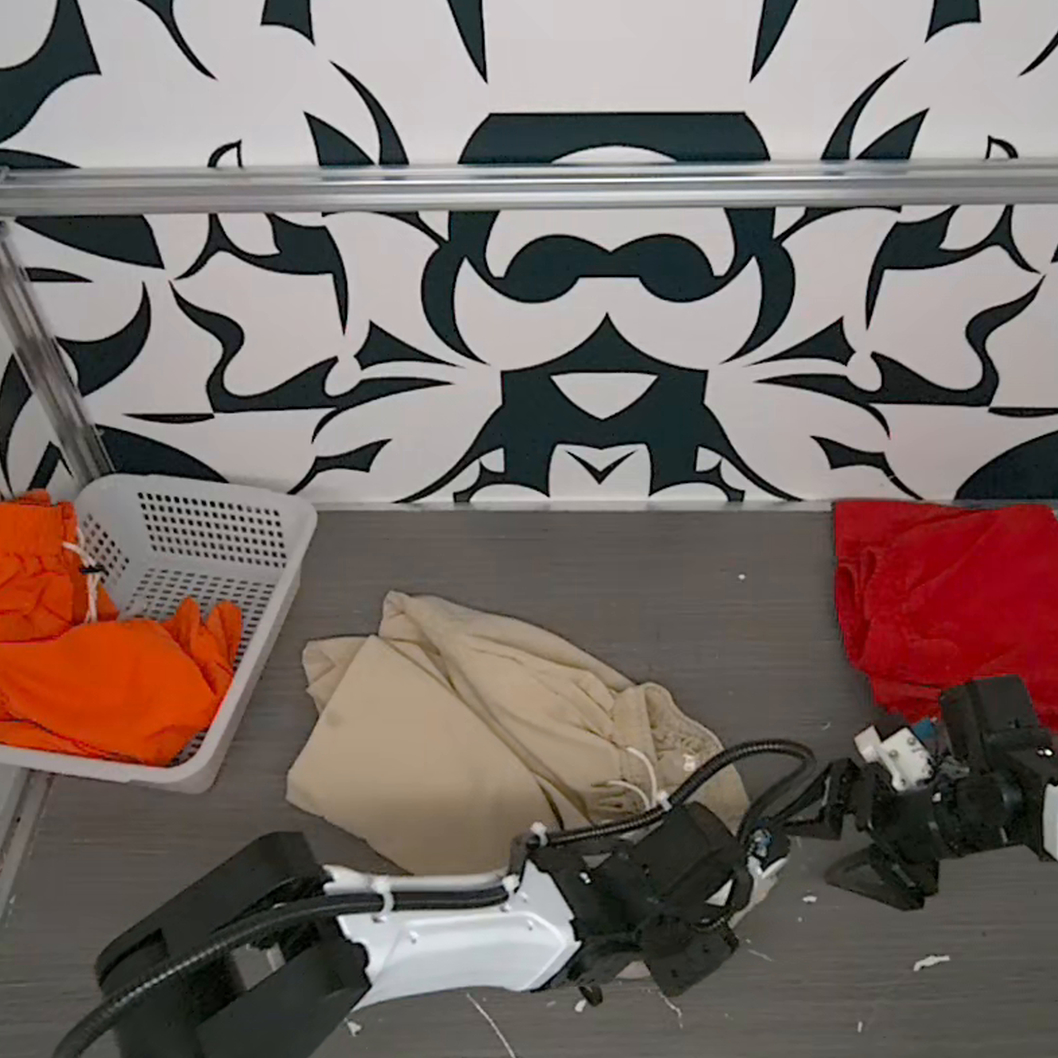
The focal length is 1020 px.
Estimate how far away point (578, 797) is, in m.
0.966
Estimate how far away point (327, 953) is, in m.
0.464
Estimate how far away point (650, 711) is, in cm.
99.3
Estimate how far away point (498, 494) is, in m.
1.274
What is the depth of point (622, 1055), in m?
0.846
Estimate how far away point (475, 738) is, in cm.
99.0
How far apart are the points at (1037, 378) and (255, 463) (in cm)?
92.1
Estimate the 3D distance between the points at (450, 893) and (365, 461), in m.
0.774
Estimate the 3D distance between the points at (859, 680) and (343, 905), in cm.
71.2
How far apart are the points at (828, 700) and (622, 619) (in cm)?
24.6
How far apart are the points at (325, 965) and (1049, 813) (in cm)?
45.5
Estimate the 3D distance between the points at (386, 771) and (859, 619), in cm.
52.2
